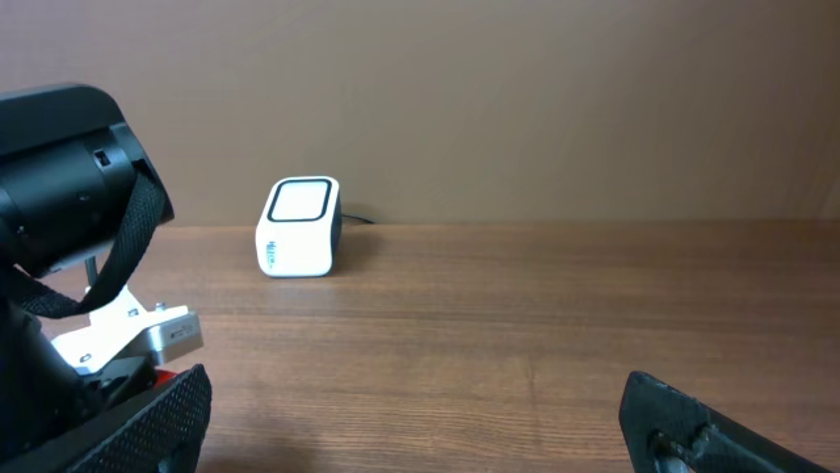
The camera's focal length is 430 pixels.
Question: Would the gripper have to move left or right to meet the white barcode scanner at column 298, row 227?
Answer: With the gripper as reference, the white barcode scanner at column 298, row 227 sits to the left.

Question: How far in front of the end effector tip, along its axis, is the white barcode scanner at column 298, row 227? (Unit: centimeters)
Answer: The along-axis distance from the fingertips to the white barcode scanner at column 298, row 227 works out to 37.9 cm.

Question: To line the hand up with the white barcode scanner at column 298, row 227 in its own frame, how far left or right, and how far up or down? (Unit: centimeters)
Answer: The alignment correction needed for the white barcode scanner at column 298, row 227 in the gripper frame is 13.9 cm to the left and 12.6 cm down.

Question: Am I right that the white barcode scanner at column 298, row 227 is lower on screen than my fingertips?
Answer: No.

